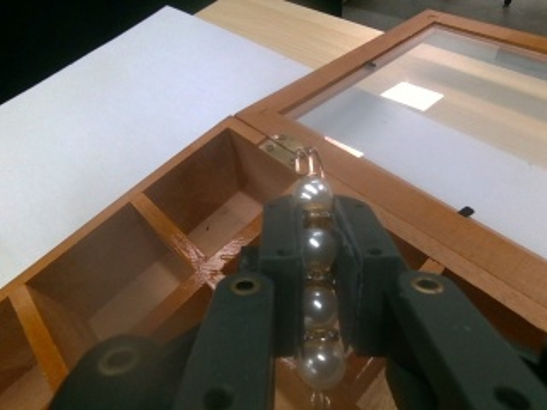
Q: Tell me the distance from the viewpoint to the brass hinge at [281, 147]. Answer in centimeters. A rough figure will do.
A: about 18cm
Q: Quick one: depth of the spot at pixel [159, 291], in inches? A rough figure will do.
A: about 8in
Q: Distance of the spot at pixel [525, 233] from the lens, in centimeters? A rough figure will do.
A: about 18cm
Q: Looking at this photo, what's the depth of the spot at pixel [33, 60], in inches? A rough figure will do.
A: about 18in
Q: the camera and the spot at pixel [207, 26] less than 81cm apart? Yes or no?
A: yes
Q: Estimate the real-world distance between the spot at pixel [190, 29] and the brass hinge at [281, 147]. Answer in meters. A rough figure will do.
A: about 0.26m
